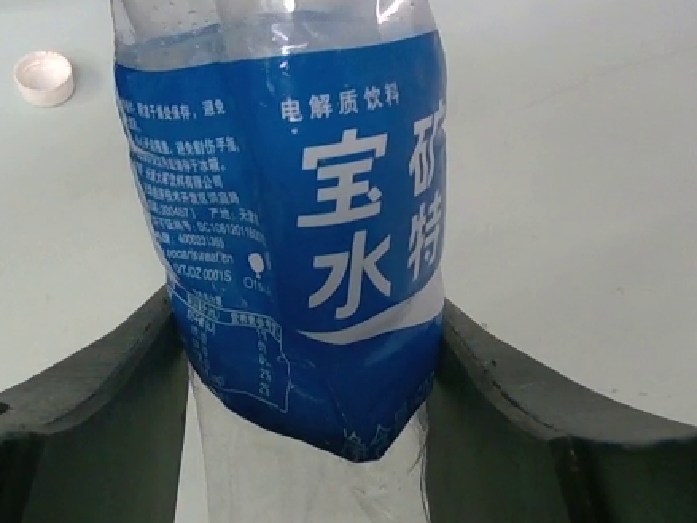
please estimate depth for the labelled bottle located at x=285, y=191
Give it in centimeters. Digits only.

8.6

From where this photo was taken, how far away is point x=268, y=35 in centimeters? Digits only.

8.1

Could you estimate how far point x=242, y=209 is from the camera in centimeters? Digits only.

9.1

